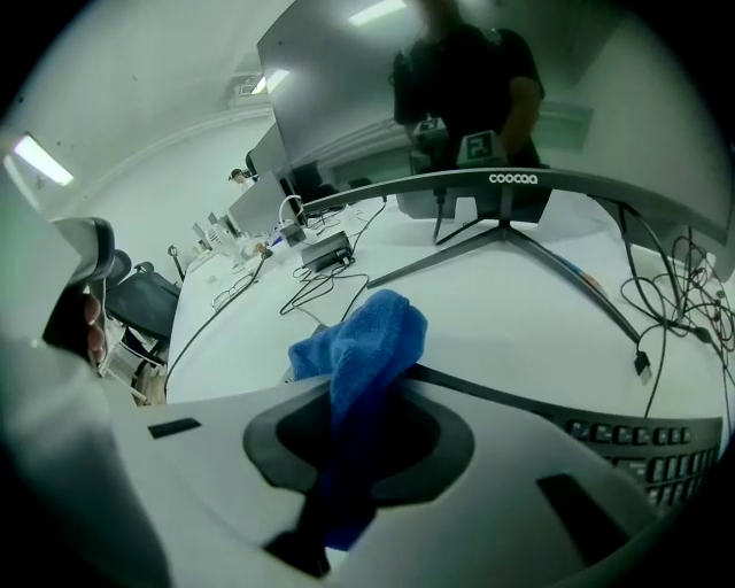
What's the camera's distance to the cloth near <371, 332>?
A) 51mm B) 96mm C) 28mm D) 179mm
B)
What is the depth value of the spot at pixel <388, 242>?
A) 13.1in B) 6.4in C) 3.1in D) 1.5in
A)
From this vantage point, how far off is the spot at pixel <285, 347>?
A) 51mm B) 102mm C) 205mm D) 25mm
C)
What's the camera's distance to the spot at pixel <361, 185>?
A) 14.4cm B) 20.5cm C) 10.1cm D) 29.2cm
B)
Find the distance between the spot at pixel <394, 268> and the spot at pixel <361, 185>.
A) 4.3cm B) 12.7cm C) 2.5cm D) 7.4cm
B)
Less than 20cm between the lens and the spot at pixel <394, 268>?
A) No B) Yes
A)
